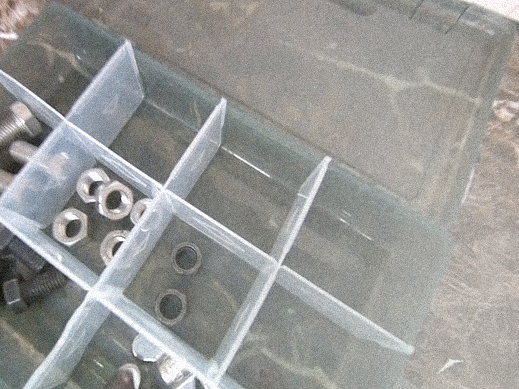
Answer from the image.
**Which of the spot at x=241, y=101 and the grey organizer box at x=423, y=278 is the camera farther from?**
the spot at x=241, y=101

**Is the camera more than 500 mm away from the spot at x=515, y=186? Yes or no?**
no

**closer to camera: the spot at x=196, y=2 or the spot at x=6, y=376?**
the spot at x=6, y=376

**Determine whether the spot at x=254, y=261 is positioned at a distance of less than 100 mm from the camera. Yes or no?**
no

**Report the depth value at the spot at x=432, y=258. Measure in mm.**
193 mm

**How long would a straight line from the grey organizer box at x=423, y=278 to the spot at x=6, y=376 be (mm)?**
230 mm

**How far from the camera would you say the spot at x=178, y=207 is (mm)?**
185 mm

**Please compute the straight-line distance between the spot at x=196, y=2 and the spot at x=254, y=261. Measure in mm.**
225 mm

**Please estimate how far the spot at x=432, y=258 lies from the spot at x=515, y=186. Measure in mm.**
124 mm

